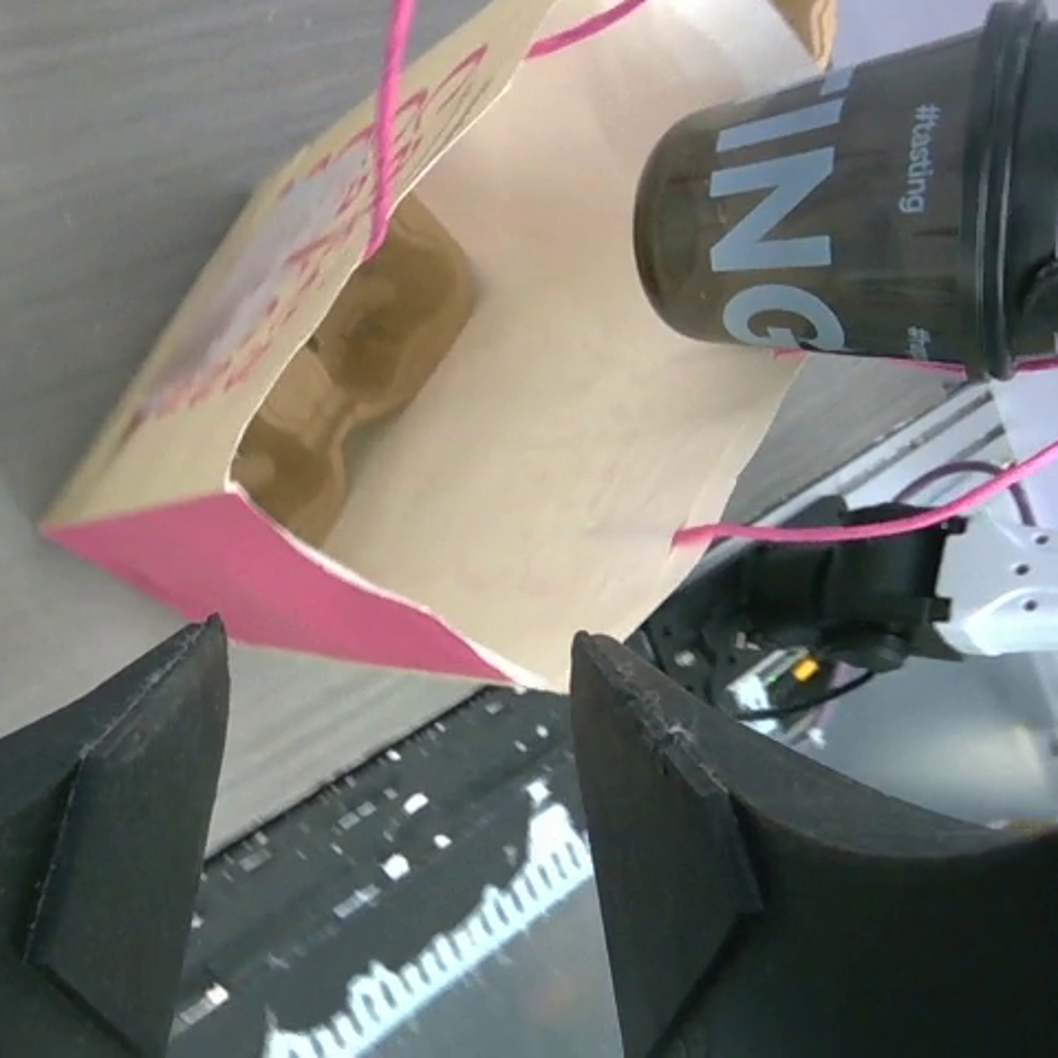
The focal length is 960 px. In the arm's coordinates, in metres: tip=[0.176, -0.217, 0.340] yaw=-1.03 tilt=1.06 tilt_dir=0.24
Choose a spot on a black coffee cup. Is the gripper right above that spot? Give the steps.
Black coffee cup: pixel (856, 199)
Spot straight below the gripper: (76, 646)
Gap right in the image ≈ 0.122 m
Gap up in the image ≈ 0.103 m
Image right, in the arm's axes = (cos(yaw), sin(yaw)) = (cos(-1.03), sin(-1.03)) = (0.515, -0.857)
Image up, in the arm's axes = (-sin(yaw), cos(yaw)) = (0.857, 0.515)
Move = gap right * image right + gap up * image up = 0.122 * (0.515, -0.857) + 0.103 * (0.857, 0.515) = (0.151, -0.052) m
New position = tip + move = (0.176, -0.217) + (0.151, -0.052) = (0.327, -0.269) m
Distance to move = sqrt(0.151^2 + (-0.052)^2) = 0.160 m
Lined up (within 0.02 m)? 0.160 >= 0.02, so no
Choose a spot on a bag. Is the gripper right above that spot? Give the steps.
Bag: pixel (422, 435)
Spot straight below the gripper: (76, 646)
Gap right in the image ≈ 0.134 m
Gap up in the image ≈ 0.095 m
Image right, in the arm's axes = (cos(yaw), sin(yaw)) = (cos(-1.03), sin(-1.03)) = (0.515, -0.857)
Image up, in the arm's axes = (-sin(yaw), cos(yaw)) = (0.857, 0.515)
Move = gap right * image right + gap up * image up = 0.134 * (0.515, -0.857) + 0.095 * (0.857, 0.515) = (0.150, -0.066) m
New position = tip + move = (0.176, -0.217) + (0.150, -0.066) = (0.326, -0.283) m
Distance to move = sqrt(0.150^2 + (-0.066)^2) = 0.164 m
Lined up (within 0.02 m)? 0.164 >= 0.02, so no
